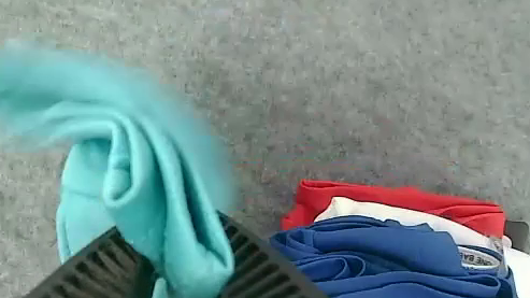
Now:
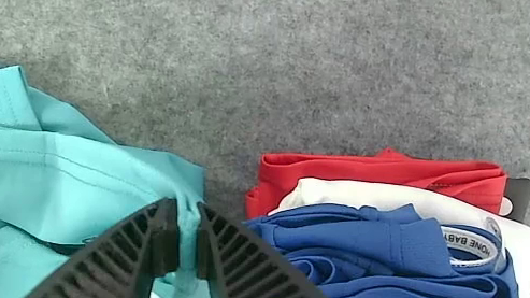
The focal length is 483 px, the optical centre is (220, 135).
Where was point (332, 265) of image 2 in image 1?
[363, 262]
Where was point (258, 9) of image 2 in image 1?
[297, 67]
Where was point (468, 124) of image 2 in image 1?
[470, 174]
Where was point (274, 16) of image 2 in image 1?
[310, 74]
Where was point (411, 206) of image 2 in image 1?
[426, 224]
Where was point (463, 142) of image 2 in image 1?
[467, 189]
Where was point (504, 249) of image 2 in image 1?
[506, 264]
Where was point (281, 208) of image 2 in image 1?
[317, 219]
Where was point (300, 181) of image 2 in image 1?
[333, 199]
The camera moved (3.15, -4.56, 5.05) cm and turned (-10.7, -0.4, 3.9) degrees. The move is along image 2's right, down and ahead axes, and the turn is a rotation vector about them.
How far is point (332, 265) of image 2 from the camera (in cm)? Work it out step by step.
Same point in image 1: (363, 262)
Lens distortion: small
With the camera's turn undone = (363, 262) rotated by (10.7, 0.4, -3.9) degrees = (368, 160)
Disparity in y = 160 - 265 = -105 px
Pixels from centre = 160 - 135 = 25 px
Depth = (focal length * move down - pixels from centre * move ahead) / disparity = (483 * (-4.56) - 25 * 5.05) / (-105) = (-2202.48 - 126.25) / (-105) = -2328.73 / (-105) = 22.2 cm
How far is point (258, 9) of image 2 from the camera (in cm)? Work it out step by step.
Same point in image 1: (297, 67)
Lens distortion: small
With the camera's turn undone = (297, 67) rotated by (10.7, 0.4, -3.9) degrees = (296, -34)
Disparity in y = -34 - 9 = -43 px
Pixels from centre = -34 - 135 = -169 px
Depth = (focal length * move down - pixels from centre * move ahead) / disparity = (483 * (-4.56) - (-169) * 5.05) / (-43) = (-2202.48 - (-853.45)) / (-43) = -1349.03 / (-43) = 31.4 cm
